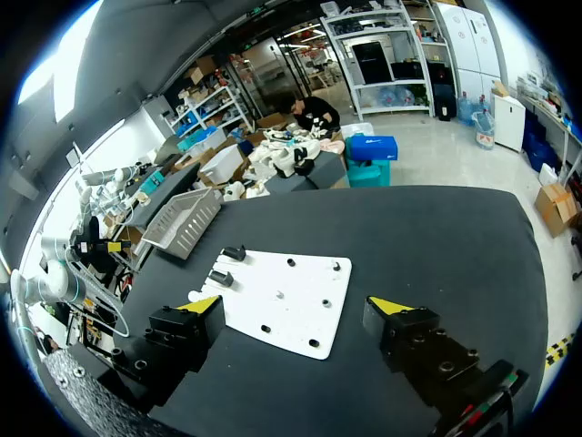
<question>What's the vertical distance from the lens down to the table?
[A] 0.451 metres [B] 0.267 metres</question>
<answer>[B] 0.267 metres</answer>
